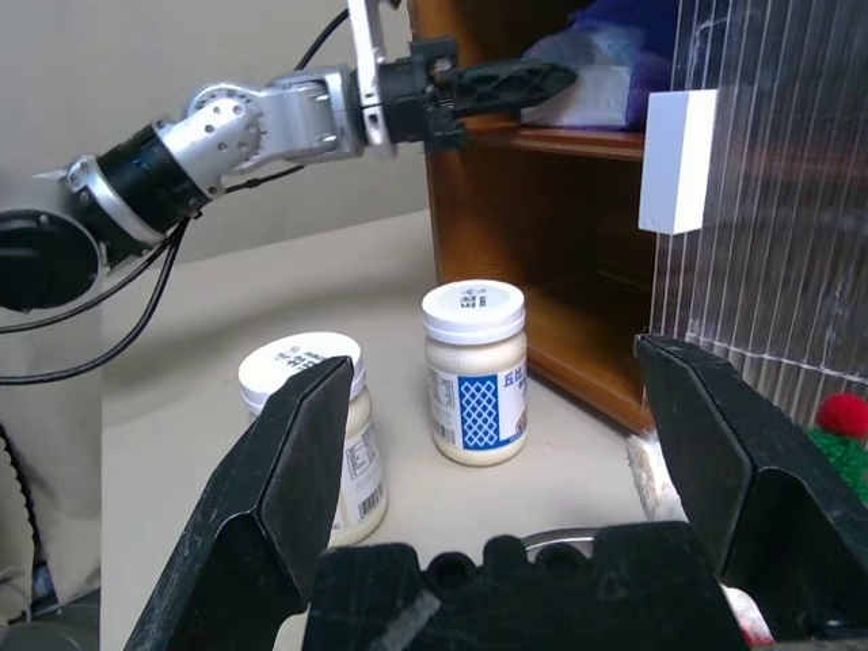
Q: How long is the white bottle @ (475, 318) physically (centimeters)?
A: 9.9 cm.
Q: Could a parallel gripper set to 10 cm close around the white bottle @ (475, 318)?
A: Yes.
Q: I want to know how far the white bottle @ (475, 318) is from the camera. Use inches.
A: 10.3 in.
